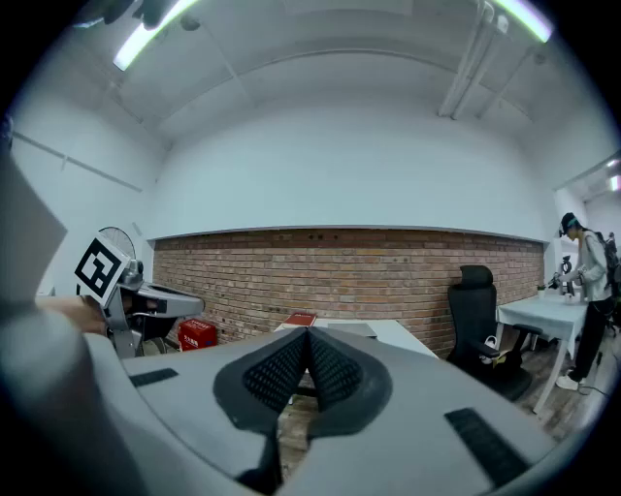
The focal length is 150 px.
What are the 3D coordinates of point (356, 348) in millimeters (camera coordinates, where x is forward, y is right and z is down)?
(69, 25, 54)

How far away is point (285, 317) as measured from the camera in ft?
3.448

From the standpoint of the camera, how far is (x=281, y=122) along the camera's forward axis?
3.648ft

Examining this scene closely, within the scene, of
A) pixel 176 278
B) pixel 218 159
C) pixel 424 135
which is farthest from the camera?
pixel 176 278

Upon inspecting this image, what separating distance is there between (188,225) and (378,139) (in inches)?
73.42

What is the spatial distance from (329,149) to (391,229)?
77.0 centimetres

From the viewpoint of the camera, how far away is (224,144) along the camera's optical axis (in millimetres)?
1213

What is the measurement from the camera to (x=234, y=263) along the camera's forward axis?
118.4 cm

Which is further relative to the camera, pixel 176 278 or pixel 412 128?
pixel 176 278

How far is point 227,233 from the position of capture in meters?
1.232

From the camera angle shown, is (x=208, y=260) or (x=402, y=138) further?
(x=208, y=260)

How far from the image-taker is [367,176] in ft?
3.063

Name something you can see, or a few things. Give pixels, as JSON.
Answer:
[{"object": "person", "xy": [591, 291]}]

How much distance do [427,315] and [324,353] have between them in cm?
123.9

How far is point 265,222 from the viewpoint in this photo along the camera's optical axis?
1028 mm

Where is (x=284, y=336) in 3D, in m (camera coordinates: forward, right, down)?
(0.089, -0.018, 0.059)

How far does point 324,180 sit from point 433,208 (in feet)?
2.621

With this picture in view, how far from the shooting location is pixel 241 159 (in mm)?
1138
